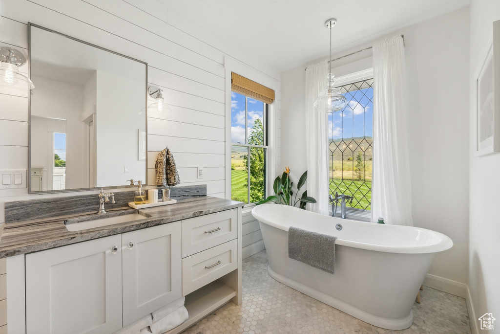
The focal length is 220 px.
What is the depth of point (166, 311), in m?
1.46
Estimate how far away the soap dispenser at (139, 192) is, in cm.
177.4
